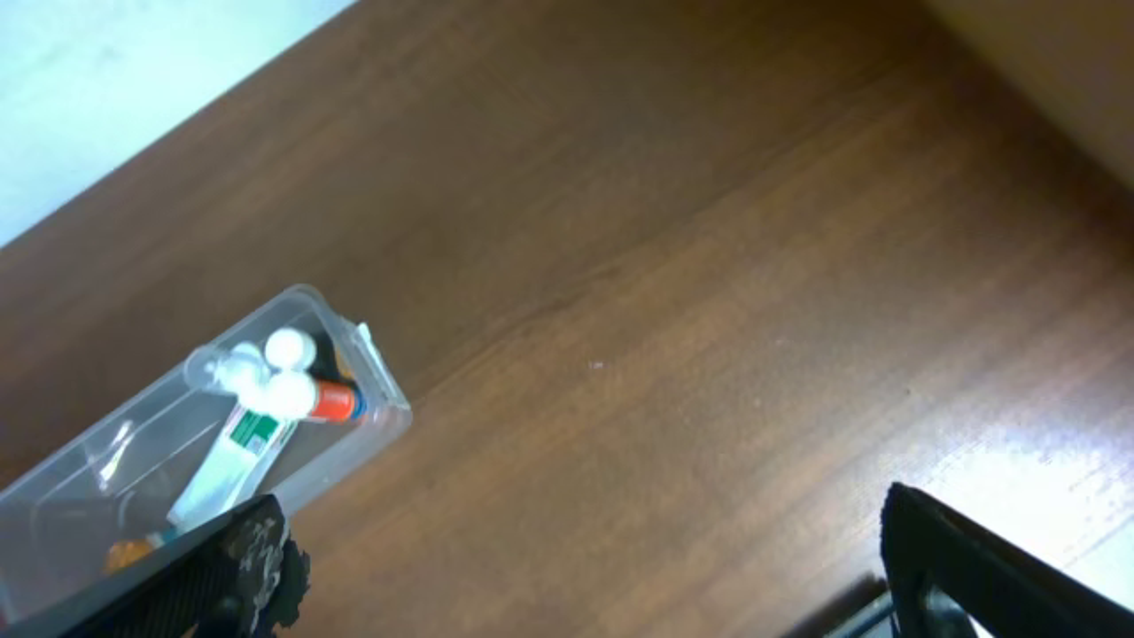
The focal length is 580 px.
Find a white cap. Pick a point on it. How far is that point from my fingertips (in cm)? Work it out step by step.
Where the fingertips would meet: at (560, 528), depth ≈ 9.5 cm
White cap: at (289, 348), depth ≈ 41.6 cm
Ahead = object depth − fingertip depth = 41.6 − 9.5 = 32.1 cm
Right of the fingertips ≈ -19.7 cm
Down from the fingertips ≈ -1.2 cm
Straight-line distance = √(ahead² + right² + down²) = √(32.1² + (-19.7)² + (-1.2)²) = 37.7 cm
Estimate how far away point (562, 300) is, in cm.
51.6
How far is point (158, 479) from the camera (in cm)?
53.0
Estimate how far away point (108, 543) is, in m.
0.51
